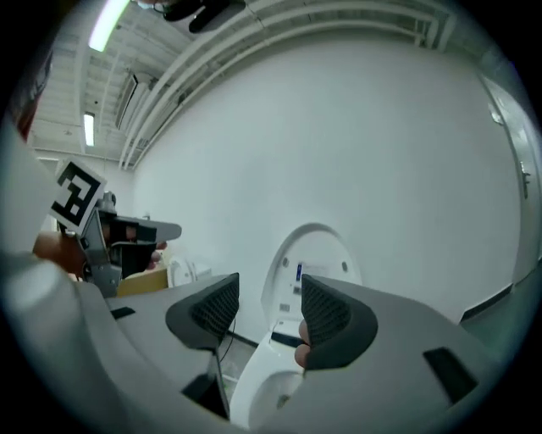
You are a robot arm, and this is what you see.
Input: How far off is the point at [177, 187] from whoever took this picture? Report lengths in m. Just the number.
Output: 1.156
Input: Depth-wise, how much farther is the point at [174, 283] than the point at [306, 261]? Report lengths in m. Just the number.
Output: 0.224
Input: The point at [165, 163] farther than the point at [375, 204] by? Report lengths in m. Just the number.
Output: 0.849
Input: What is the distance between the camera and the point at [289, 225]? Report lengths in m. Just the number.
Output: 0.650
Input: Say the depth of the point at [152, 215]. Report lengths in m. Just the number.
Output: 1.533
